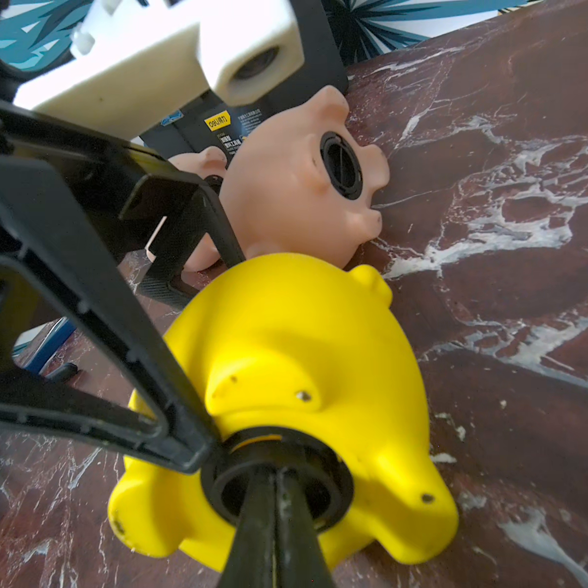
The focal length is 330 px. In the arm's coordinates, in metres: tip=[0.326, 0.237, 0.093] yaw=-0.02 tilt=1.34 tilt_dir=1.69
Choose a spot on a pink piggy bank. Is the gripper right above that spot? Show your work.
Pink piggy bank: at (294, 204)
Going straight down, the gripper lands at: (274, 478)
Gap right in the picture ≈ 0.013 m
Gap up in the picture ≈ 0.134 m
Picture right, in the arm's axes = (cos(yaw), sin(yaw)) = (cos(-0.02), sin(-0.02)) = (1.000, -0.020)
Picture up, in the arm's axes = (-sin(yaw), cos(yaw)) = (0.020, 1.000)
Move = gap right × picture right + gap up × picture up = 0.013 × (1.000, -0.020) + 0.134 × (0.020, 1.000) = (0.016, 0.134) m
New position = tip + move = (0.326, 0.237) + (0.016, 0.134) = (0.342, 0.371) m
Length of the move = √(0.016² + 0.134²) = 0.135 m
Lined up (within 0.02 m)? 0.135 ≥ 0.02, so no
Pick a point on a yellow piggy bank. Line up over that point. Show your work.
Yellow piggy bank: at (294, 346)
Going straight down, the gripper lands at: (274, 478)
Gap right in the picture ≈ 0.020 m
Gap up in the picture ≈ 0.020 m
Picture right, in the arm's axes = (cos(yaw), sin(yaw)) = (cos(-0.02), sin(-0.02)) = (1.000, -0.020)
Picture up, in the arm's axes = (-sin(yaw), cos(yaw)) = (0.020, 1.000)
Move = gap right × picture right + gap up × picture up = 0.020 × (1.000, -0.020) + 0.020 × (0.020, 1.000) = (0.020, 0.020) m
New position = tip + move = (0.326, 0.237) + (0.020, 0.020) = (0.346, 0.257) m
Length of the move = √(0.020² + 0.020²) = 0.028 m
Lined up before the move (within 0.02 m)? 0.028 ≥ 0.02, so no
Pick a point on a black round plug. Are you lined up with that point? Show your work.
Black round plug: at (230, 491)
Going straight down, the gripper lands at: (274, 478)
Gap right in the picture ≈ -0.012 m
Gap up in the picture ≈ -0.003 m
Picture right, in the arm's axes = (cos(yaw), sin(yaw)) = (cos(-0.02), sin(-0.02)) = (1.000, -0.020)
Picture up, in the arm's axes = (-sin(yaw), cos(yaw)) = (0.020, 1.000)
Move = gap right × picture right + gap up × picture up = -0.012 × (1.000, -0.020) + (-0.003) × (0.020, 1.000) = (-0.012, -0.003) m
New position = tip + move = (0.326, 0.237) + (-0.012, -0.003) = (0.314, 0.234) m
Length of the move = √((-0.012)² + (-0.003)²) = 0.012 m
Lined up (within 0.02 m)? 0.012 < 0.02, so yes
